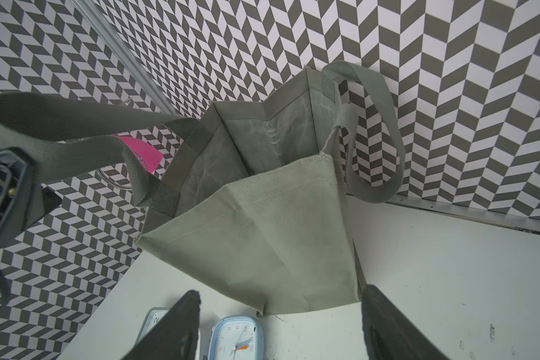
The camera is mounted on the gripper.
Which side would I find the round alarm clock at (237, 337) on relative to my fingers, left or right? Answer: Left!
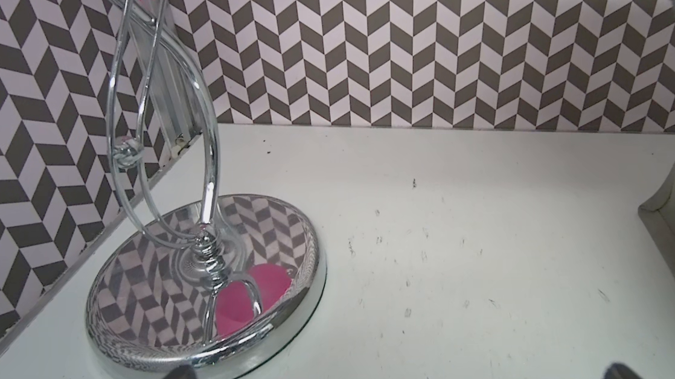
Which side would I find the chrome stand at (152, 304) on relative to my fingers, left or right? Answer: Left!
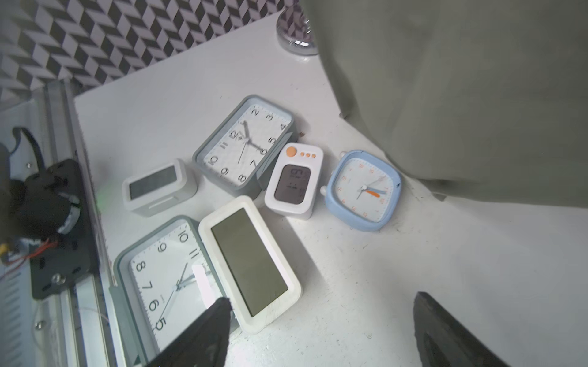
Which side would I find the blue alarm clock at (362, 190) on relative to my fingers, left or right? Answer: Right!
